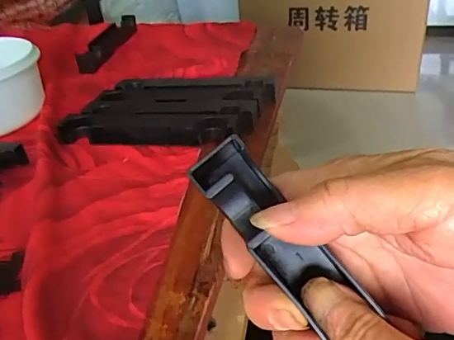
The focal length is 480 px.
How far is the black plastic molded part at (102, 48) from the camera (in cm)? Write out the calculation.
Endpoints: (78, 70), (135, 18)
Actual span ≈ 12.5 cm
Apparent span = √((135 − 78)² + (70 − 18)²) = 77 px
Depth = focal length × actual span / apparent span = 480 × 12.5 / 77 = 77.9 cm
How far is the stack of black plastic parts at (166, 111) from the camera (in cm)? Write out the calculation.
Endpoints: (64, 117), (259, 117)
Actual span ≈ 22.1 cm
Apparent span = 259 − 64 = 195 px
Depth = focal length × actual span / apparent span = 480 × 22.1 / 195 = 54.4 cm
